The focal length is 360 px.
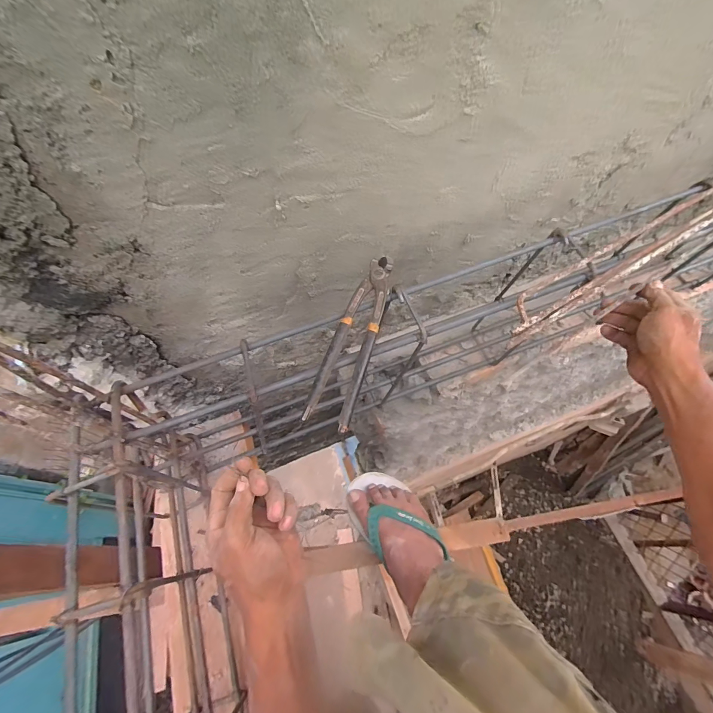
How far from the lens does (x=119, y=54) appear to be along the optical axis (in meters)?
0.234

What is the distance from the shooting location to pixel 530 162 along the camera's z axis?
46.0 centimetres

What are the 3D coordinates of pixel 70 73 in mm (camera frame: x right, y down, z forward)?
(-188, -187, 231)

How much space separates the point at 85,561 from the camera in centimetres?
49.5

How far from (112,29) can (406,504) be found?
0.623 metres

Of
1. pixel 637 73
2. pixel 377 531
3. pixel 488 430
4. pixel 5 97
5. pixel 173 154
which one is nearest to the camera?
pixel 5 97

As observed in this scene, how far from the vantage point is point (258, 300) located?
498 mm

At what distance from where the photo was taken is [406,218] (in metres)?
0.469

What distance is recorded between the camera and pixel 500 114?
1.256 feet

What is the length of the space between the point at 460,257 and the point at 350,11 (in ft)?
1.266

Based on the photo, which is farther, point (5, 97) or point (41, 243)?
point (41, 243)

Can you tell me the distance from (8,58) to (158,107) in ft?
0.272

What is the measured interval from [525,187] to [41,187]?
1.762 ft

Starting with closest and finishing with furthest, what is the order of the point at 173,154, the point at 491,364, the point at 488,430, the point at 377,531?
1. the point at 173,154
2. the point at 377,531
3. the point at 491,364
4. the point at 488,430

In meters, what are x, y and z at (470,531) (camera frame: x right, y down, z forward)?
(0.186, 0.284, 0.600)

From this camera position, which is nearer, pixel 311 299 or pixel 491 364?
pixel 311 299

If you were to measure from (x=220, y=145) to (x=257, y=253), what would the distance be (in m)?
0.134

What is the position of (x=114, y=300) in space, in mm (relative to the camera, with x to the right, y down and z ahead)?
(-273, -64, 401)

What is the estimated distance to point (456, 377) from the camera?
2.055 feet

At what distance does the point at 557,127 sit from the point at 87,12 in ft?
1.520

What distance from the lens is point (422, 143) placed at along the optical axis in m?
0.379

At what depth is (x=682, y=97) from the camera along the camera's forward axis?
18.04 inches

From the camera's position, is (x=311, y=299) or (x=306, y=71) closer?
(x=306, y=71)
